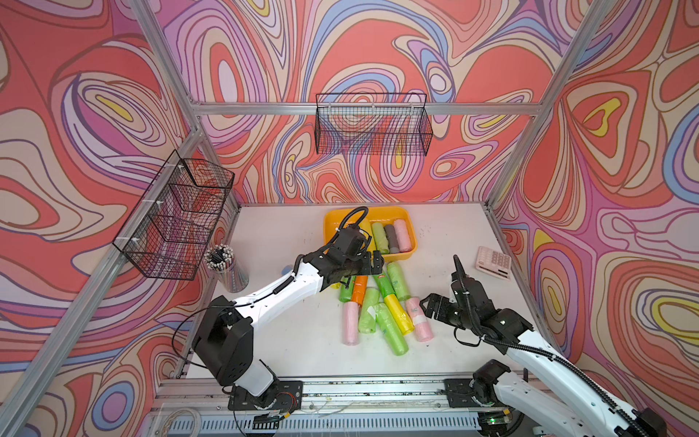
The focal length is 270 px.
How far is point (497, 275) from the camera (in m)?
0.950
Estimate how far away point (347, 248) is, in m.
0.624
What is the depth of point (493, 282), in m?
0.958
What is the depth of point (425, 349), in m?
0.829
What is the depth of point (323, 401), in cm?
74.0
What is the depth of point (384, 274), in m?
0.961
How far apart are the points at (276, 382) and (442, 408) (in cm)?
45.6
